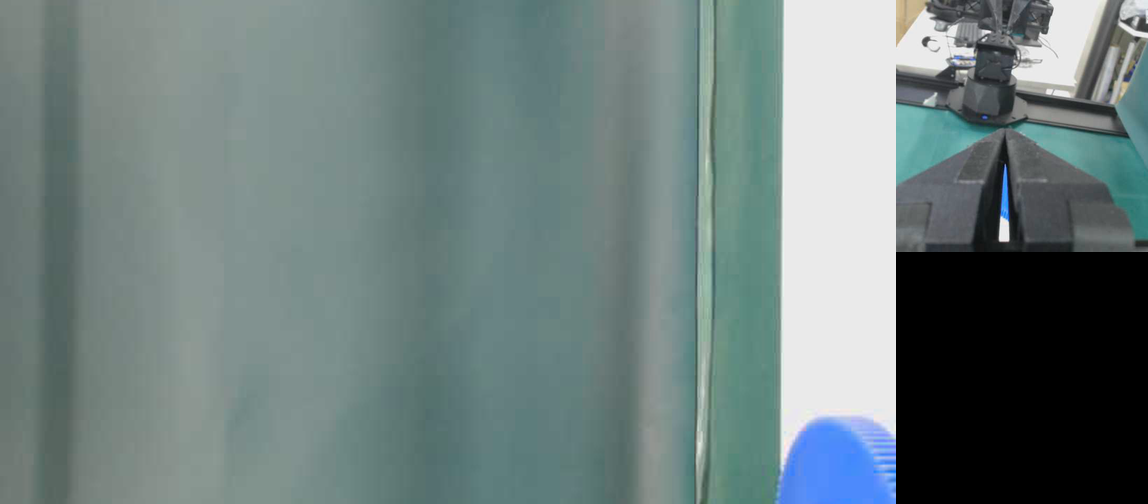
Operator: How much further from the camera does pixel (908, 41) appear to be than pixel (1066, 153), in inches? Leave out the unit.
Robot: 21.5
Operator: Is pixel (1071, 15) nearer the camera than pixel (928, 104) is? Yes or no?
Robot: no
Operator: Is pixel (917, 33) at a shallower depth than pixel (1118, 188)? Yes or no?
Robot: no
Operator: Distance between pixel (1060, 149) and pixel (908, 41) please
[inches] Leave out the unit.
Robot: 32.0
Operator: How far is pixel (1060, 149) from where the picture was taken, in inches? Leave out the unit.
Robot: 27.8
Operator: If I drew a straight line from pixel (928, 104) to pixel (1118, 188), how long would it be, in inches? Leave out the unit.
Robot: 18.0
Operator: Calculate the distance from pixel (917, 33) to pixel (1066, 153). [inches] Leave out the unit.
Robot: 36.0
